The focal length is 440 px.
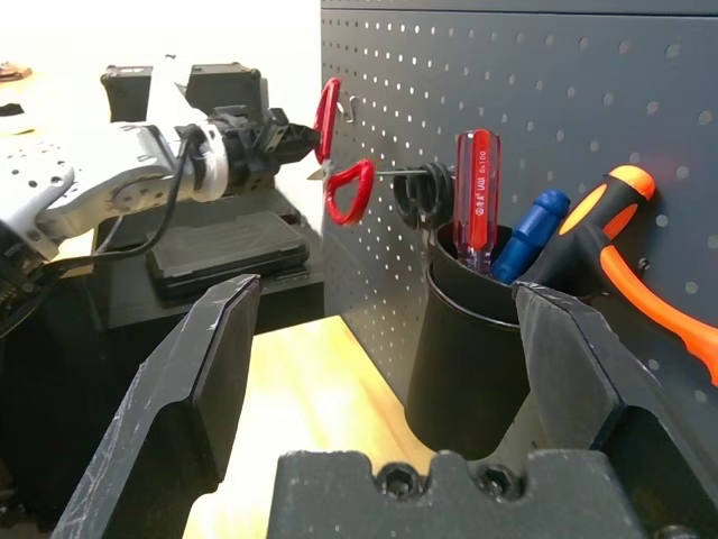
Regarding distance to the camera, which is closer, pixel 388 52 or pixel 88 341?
pixel 388 52

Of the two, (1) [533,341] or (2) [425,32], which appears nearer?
(1) [533,341]

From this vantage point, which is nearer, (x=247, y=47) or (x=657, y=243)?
(x=657, y=243)

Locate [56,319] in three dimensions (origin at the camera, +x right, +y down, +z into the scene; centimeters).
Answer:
(-41.4, 6.9, 61.7)

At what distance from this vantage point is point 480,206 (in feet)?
0.78

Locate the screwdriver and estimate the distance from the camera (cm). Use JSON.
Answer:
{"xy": [477, 202], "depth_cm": 23.9}

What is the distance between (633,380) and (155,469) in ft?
0.28

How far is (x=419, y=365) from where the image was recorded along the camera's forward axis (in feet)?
0.84

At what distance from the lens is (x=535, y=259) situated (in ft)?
0.81

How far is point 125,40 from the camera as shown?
167.9cm

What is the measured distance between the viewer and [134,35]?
5.450 feet

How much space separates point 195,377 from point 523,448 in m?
0.35

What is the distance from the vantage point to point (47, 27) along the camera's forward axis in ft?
5.63

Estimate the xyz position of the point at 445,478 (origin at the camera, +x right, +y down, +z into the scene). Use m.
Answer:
(0.013, 0.028, 0.060)

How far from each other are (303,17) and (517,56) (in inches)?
44.04

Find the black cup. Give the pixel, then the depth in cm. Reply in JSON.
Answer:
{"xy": [471, 349], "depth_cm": 22.0}

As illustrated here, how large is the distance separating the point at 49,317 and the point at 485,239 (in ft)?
2.03

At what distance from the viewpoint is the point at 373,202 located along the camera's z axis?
1.703ft

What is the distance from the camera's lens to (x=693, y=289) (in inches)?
8.23
